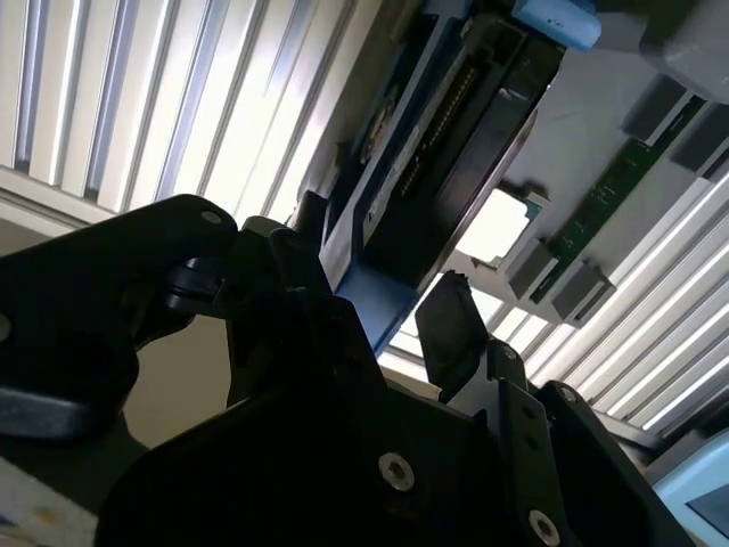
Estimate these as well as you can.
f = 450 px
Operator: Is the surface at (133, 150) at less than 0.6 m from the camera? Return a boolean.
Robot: True
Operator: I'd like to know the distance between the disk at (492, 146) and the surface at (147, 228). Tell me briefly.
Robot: Just about 0.078 m.
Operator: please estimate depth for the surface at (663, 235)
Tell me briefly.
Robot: Approximately 0.285 m.
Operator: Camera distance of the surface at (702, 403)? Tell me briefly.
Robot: The depth is 0.364 m.
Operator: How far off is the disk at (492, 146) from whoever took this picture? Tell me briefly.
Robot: Around 0.105 m.
